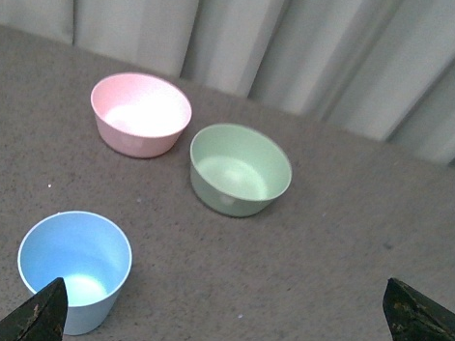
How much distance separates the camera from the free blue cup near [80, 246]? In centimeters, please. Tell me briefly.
31.4 centimeters or so.

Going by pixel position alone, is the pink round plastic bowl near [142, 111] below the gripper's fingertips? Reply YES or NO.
NO.

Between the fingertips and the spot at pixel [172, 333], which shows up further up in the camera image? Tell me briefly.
The fingertips are further up in the camera image.

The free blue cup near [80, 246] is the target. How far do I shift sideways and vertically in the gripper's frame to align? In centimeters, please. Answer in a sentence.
To line the gripper up with the free blue cup near [80, 246] in its own frame, it should move 9.5 centimeters to the left and 11.9 centimeters down.

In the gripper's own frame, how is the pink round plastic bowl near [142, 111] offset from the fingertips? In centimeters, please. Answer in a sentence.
The fingertips will meet the pink round plastic bowl near [142, 111] after a gripper-frame move of 6.8 centimeters to the left, 8.1 centimeters down and 42.5 centimeters forward.

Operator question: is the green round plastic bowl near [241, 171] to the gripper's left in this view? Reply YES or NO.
NO

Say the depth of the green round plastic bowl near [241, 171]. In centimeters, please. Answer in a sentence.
I'd say 48.0 centimeters.

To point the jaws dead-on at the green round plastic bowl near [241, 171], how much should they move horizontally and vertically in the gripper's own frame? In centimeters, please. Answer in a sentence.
Shift 5.8 centimeters to the right and 13.7 centimeters down.

